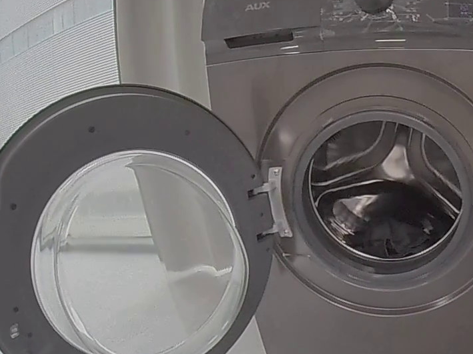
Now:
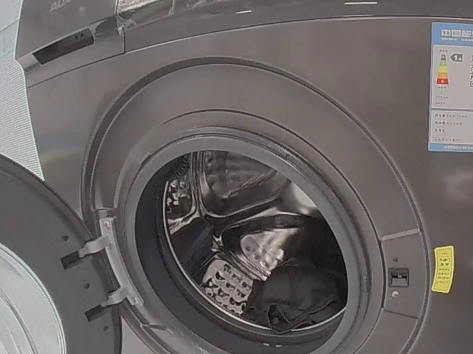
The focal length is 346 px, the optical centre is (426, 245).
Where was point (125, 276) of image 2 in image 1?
[281, 213]
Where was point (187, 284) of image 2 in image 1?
[320, 224]
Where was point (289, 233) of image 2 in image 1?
[376, 197]
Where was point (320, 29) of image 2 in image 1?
[462, 54]
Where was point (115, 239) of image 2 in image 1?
[280, 183]
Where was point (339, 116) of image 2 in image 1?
[469, 105]
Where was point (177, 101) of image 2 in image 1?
[358, 87]
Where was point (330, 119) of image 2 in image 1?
[463, 107]
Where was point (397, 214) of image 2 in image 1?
out of view
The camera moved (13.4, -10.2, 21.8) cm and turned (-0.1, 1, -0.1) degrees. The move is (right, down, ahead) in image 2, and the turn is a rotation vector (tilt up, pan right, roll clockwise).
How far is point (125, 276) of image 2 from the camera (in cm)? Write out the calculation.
Same point in image 1: (281, 213)
Lens distortion: too large to triangulate
Estimated depth: about 37.7 cm
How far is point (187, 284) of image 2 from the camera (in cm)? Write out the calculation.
Same point in image 1: (320, 224)
Lens distortion: too large to triangulate
Estimated depth: about 45.5 cm
